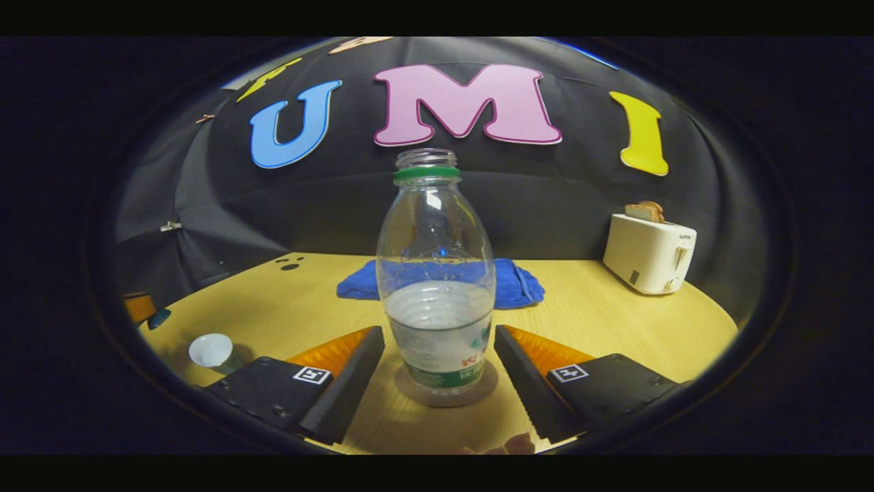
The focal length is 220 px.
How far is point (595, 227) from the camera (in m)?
0.419
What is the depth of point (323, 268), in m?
0.476
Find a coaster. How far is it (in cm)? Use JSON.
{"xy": [474, 393], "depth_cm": 14.8}
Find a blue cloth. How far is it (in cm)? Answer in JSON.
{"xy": [520, 291], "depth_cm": 31.7}
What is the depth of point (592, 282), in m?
0.348
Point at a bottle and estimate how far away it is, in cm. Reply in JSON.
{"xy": [435, 262], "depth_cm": 10.7}
